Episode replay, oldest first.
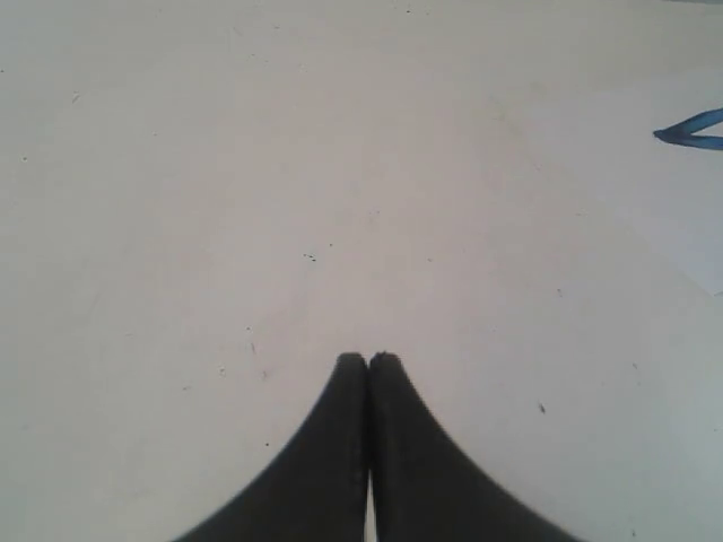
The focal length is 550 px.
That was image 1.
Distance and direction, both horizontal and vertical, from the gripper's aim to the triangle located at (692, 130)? Shift 25.8 cm to the right and 0.2 cm up.
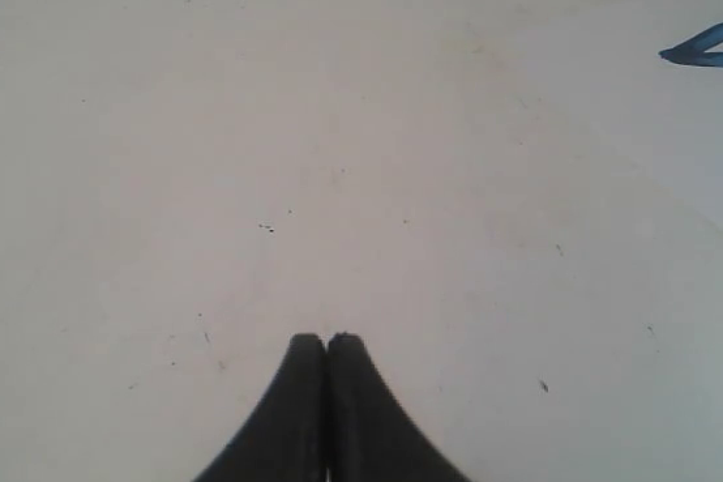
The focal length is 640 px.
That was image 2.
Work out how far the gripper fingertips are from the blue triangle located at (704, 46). Around 42.8 cm, I'd say.
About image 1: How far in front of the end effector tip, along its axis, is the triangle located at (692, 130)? That'd be 34.1 cm.
